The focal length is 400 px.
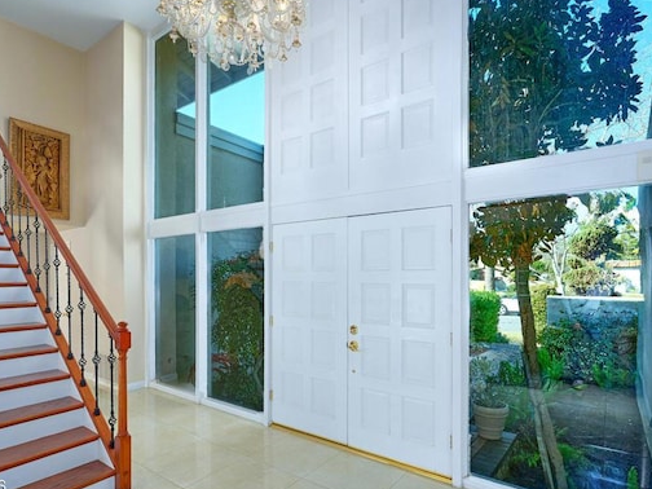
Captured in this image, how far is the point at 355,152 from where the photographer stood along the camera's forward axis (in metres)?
3.62

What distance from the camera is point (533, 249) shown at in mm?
2877

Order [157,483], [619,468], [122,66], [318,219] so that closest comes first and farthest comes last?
[619,468], [157,483], [318,219], [122,66]

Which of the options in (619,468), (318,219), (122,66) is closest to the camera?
(619,468)

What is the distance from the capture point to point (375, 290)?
11.5ft

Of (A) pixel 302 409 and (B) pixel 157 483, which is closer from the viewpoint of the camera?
(B) pixel 157 483

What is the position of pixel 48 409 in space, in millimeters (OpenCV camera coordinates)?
(-2058, 1222, 3026)

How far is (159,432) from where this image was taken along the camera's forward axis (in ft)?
13.5

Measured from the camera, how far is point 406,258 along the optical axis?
3.33 metres

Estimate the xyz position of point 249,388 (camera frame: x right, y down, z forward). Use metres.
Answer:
(-0.87, 1.62, 4.58)

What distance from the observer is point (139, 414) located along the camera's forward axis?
15.2ft

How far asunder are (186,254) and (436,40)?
3.96m

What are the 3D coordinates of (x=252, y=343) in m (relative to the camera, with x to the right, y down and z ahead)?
(-0.82, 1.11, 4.57)

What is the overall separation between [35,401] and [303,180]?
9.40 feet

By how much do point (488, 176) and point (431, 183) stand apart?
0.43 metres

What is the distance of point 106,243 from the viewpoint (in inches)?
225

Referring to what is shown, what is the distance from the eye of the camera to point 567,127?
2725mm

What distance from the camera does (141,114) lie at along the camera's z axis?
5.72 meters

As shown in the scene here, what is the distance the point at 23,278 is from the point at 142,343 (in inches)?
78.5

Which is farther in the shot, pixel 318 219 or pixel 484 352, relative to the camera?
pixel 318 219

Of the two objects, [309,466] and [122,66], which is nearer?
[309,466]

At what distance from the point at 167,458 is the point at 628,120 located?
4318 mm

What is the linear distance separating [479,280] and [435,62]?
1.75 metres
